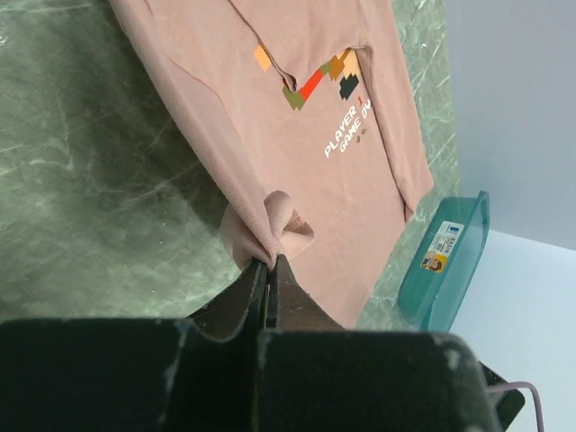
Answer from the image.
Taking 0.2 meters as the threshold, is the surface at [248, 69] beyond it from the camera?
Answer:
yes
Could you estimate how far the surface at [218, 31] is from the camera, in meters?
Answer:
approximately 0.284 meters
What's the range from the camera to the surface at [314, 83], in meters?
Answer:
approximately 0.387 meters
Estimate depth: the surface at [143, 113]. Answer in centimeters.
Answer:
approximately 26.0 centimeters
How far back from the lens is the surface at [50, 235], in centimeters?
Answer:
approximately 23.4 centimeters
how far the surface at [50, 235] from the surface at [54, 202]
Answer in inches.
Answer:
approximately 0.9 inches
